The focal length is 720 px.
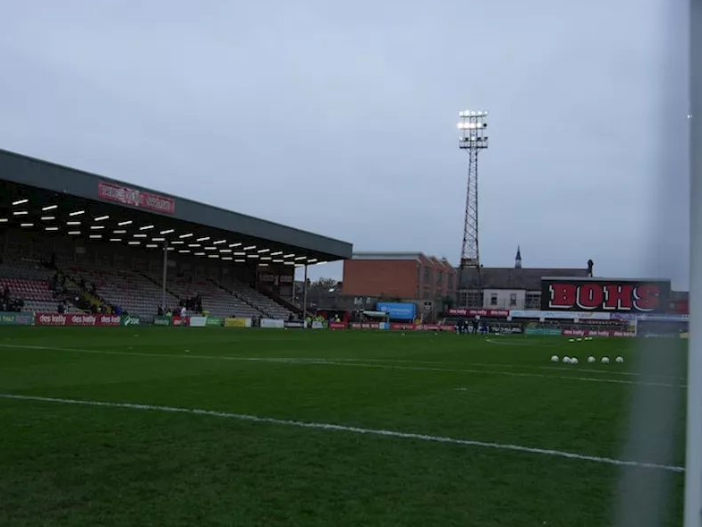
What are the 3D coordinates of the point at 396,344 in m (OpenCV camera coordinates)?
(1.86, 3.33, 29.84)

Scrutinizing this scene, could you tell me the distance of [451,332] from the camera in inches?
2124

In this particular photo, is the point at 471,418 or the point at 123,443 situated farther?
the point at 471,418

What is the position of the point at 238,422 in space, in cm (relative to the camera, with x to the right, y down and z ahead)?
(-122, 172, 773)

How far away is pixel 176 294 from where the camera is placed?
51.6 meters

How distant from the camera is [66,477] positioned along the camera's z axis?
5099mm

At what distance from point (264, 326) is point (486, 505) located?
46246mm

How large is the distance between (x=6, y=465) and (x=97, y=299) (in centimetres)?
3990

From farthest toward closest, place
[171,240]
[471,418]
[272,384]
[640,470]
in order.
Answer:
[171,240], [272,384], [471,418], [640,470]

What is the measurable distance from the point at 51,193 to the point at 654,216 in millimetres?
34017

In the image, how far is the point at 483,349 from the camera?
2688 centimetres

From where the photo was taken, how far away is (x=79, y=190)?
32.5 meters

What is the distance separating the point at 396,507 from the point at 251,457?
1.72 metres

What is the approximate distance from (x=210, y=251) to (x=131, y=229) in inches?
514

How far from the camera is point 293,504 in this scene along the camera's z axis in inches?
184

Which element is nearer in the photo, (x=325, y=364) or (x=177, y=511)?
(x=177, y=511)

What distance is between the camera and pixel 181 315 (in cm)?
4450

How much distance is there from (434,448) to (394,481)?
1406 mm

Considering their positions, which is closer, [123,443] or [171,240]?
[123,443]

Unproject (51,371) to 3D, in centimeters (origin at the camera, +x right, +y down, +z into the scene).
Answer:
(-527, 190, 1236)

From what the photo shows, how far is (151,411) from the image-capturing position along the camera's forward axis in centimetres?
830

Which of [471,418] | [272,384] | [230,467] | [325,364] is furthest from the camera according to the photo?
[325,364]

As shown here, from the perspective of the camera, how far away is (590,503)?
502 cm
